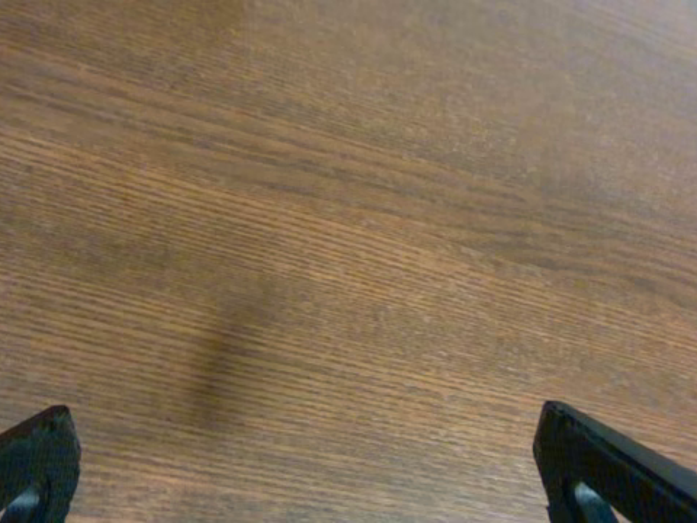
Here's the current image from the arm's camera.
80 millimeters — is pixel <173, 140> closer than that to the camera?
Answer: No
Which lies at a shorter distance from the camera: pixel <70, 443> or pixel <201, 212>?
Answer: Pixel <70, 443>
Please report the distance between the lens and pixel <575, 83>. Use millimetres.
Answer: 260 millimeters
